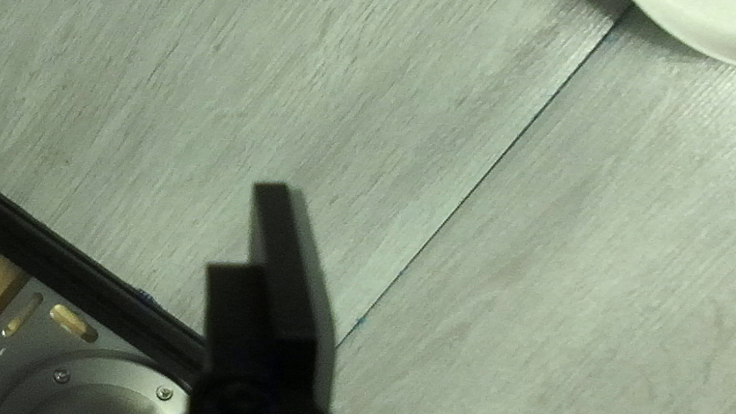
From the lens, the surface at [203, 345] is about 511 mm away.
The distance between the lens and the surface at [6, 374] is 442 mm.
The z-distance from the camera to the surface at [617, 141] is 515 mm.
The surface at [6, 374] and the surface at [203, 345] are 111 mm apart.
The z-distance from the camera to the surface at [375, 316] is 517 mm.
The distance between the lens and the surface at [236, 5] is 464 mm.
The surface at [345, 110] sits 487 mm from the camera.
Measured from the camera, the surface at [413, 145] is 498 mm away.
